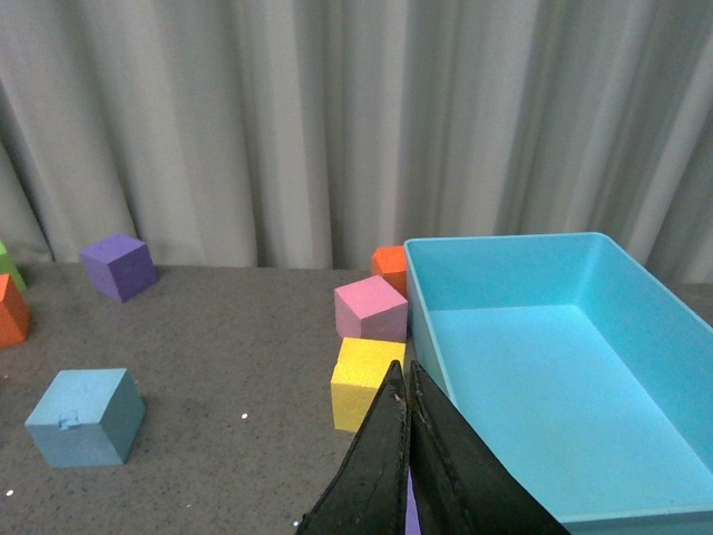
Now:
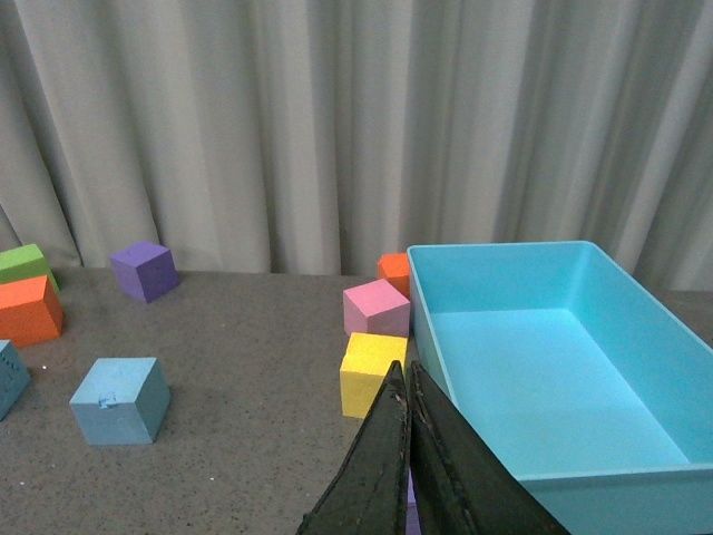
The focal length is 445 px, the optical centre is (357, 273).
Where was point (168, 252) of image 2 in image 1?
[144, 246]
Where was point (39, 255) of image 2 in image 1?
[2, 251]
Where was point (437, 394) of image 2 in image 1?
on the gripper
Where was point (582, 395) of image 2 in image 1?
[595, 402]
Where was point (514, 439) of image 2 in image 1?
[523, 454]
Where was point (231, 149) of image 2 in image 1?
[210, 134]
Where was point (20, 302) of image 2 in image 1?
out of view
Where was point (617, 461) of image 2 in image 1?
[637, 479]
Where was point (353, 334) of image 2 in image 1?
[346, 339]
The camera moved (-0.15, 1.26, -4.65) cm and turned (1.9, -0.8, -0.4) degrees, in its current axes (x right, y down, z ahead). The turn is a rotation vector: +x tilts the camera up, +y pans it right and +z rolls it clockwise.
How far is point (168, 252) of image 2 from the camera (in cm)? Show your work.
Match in image 1: (144, 246)
Lens distortion: small
Without the rotation = (144, 246) rotated by (-1.9, 0.8, 0.4) degrees = (152, 259)
Shift in x = 152 - 168 = -16 px
Pixels from centre = 152 - 357 = -205 px
Depth = (focal length * move right - pixels from centre * move ahead) / shift = (445 * (-0.15) - (-205) * (-4.65)) / (-16) = (-66.75 - 953.25) / (-16) = -1020 / (-16) = 63.8 cm
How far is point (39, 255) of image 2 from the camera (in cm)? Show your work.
Match in image 1: (2, 251)
Lens distortion: small
Without the rotation = (2, 251) rotated by (-1.9, 0.8, 0.4) degrees = (13, 264)
Shift in x = 13 - 39 = -26 px
Pixels from centre = 13 - 357 = -344 px
Depth = (focal length * move right - pixels from centre * move ahead) / shift = (445 * (-0.15) - (-344) * (-4.65)) / (-26) = (-66.75 - 1599.6) / (-26) = -1666.35 / (-26) = 64.1 cm
